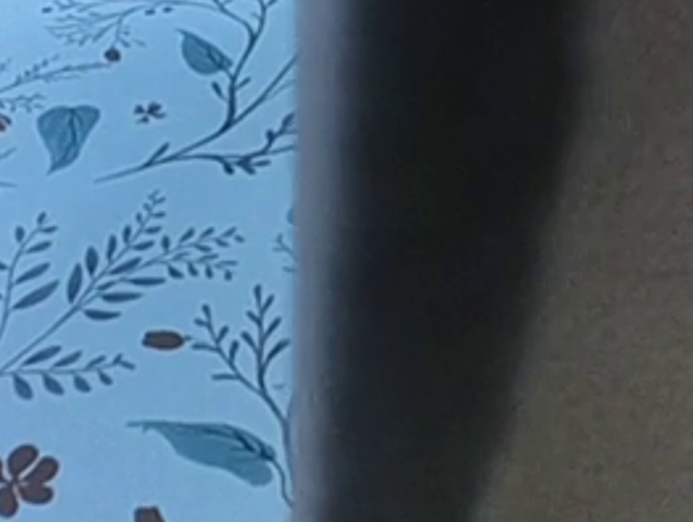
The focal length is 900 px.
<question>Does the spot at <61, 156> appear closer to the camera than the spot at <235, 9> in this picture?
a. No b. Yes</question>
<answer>b.</answer>
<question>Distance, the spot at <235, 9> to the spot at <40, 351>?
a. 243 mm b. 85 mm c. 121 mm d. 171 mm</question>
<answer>d.</answer>
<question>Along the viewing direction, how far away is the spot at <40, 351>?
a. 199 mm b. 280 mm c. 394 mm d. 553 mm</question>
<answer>a.</answer>
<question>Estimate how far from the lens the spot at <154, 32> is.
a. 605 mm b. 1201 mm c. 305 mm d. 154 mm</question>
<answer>c.</answer>
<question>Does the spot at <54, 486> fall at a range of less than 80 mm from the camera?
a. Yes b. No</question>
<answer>b.</answer>
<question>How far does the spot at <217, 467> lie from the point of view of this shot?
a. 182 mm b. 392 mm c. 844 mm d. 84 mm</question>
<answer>a.</answer>
